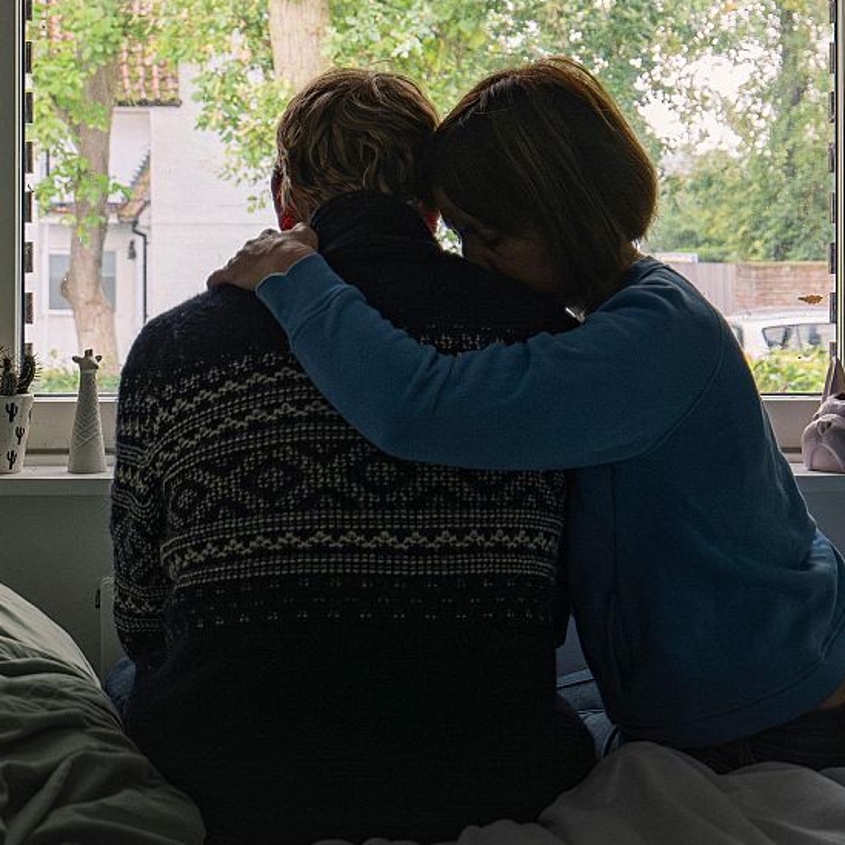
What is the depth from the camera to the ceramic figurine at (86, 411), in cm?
248.4
